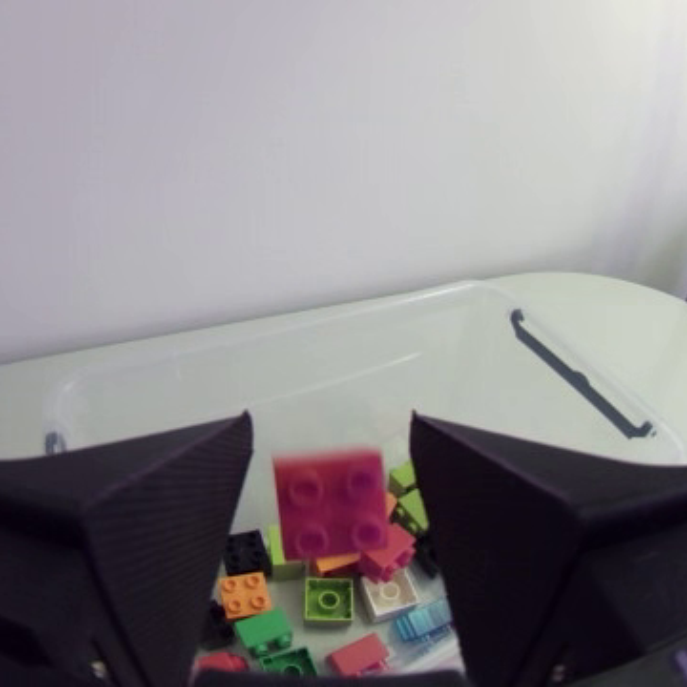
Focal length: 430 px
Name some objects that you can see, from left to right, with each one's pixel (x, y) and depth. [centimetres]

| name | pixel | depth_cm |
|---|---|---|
| black toy brick | [218, 632] | 21.0 |
| red toy brick | [224, 661] | 18.7 |
| orange toy brick | [241, 596] | 23.6 |
| black toy brick | [245, 552] | 26.4 |
| green toy brick | [268, 632] | 20.8 |
| green toy brick | [281, 569] | 25.5 |
| green toy brick | [298, 661] | 20.1 |
| green toy brick | [327, 602] | 24.1 |
| orange toy brick | [334, 565] | 25.0 |
| clear plastic container | [359, 374] | 26.3 |
| green toy brick | [401, 479] | 31.2 |
| green toy brick | [411, 514] | 28.5 |
| black toy brick | [424, 554] | 26.9 |

